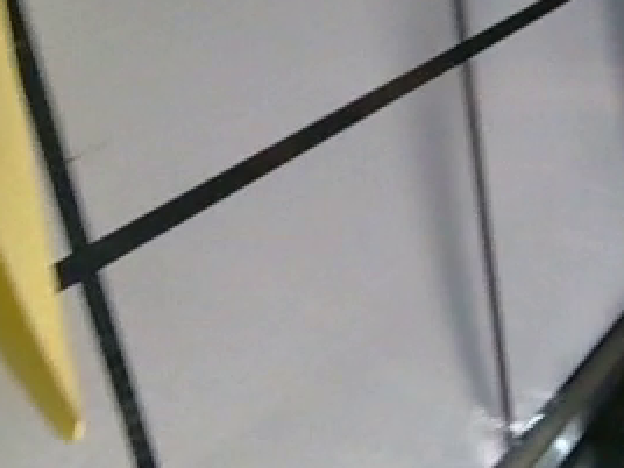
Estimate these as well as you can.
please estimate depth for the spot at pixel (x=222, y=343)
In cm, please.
The camera is 14.4 cm from the spot at pixel (x=222, y=343).
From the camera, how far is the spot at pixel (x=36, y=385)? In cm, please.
Roughly 11.3 cm.
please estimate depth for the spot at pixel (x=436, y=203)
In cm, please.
Looks like 18.8 cm.
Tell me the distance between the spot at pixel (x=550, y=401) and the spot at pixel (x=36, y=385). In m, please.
That's roughly 0.163 m.
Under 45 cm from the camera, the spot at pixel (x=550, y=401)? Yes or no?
yes
